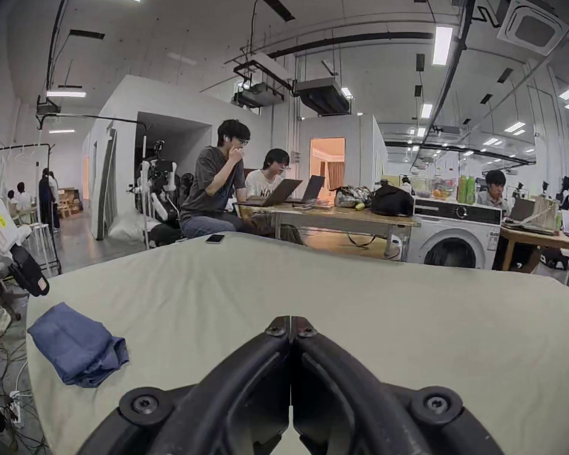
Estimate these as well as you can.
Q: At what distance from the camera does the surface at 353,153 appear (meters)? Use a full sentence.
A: Looking through the camera, the surface at 353,153 is about 5.66 m away.
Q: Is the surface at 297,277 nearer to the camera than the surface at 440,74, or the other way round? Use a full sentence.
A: Comparing the surface at 440,74 and the surface at 297,277, the smaller distance from the camera belongs to the surface at 297,277.
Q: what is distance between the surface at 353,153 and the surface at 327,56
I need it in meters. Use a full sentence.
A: The Euclidean distance from the surface at 353,153 to the surface at 327,56 measures 3.16 m.
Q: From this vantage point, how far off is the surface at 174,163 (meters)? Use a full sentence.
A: From the viewpoint of this photo, the surface at 174,163 is 2.71 m away.
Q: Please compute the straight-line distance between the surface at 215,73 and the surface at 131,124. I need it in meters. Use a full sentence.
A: In the real scene, the surface at 215,73 and the surface at 131,124 are separated by 3.80 m, point to point.
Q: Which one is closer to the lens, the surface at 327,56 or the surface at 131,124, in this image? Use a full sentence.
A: Of the surface at 327,56 and the surface at 131,124, the one in front from the camera's view is the surface at 131,124.
